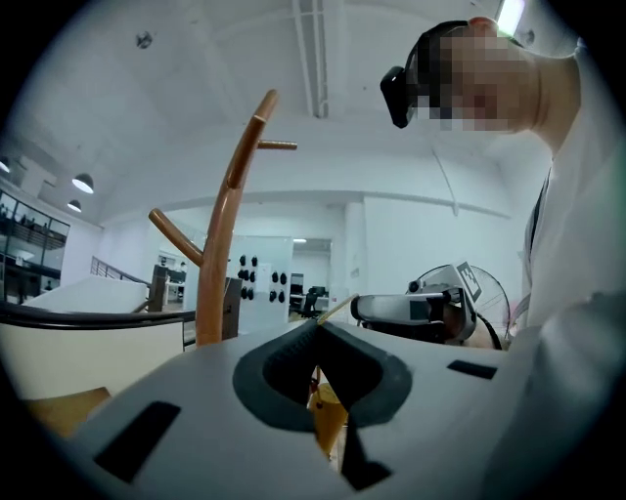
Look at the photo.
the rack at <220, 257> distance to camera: 0.16 m
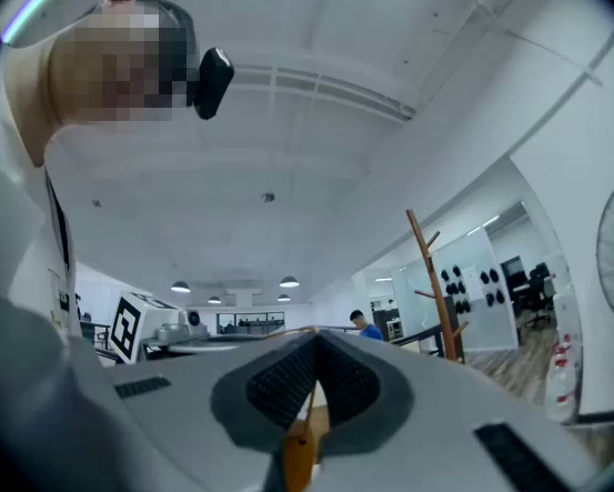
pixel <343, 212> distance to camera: 3.76 m
